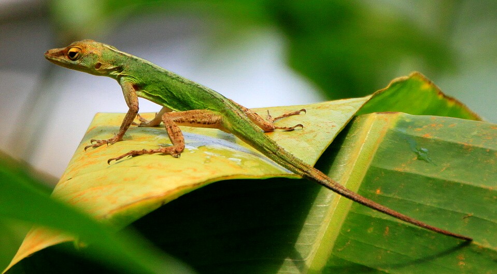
camera depth of the spot at pixel (118, 218) ... 0.084 m.
camera depth of the green lizard near (194, 111) ... 0.152 m.
the spot at pixel (283, 218) observed depth ... 0.118 m.
camera depth of the spot at pixel (302, 38) ... 0.223 m.
viewer distance to the spot at pixel (462, 204) ... 0.115 m.
point-to-point distance the green lizard near (194, 111)–the spot at pixel (283, 218) ... 0.050 m.
